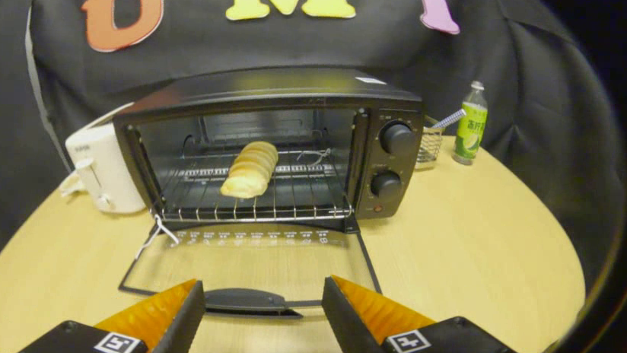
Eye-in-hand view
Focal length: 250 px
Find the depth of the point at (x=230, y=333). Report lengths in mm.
176
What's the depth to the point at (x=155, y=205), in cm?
25.1
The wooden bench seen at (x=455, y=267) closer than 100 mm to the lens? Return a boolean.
False
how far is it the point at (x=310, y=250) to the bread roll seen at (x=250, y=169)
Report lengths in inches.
4.9
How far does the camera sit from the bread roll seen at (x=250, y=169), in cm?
26.4
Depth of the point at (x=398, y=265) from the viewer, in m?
0.256
